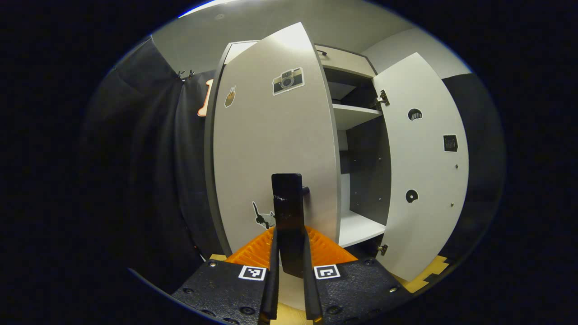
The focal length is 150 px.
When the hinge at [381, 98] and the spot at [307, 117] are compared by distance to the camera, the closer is the spot at [307, 117].
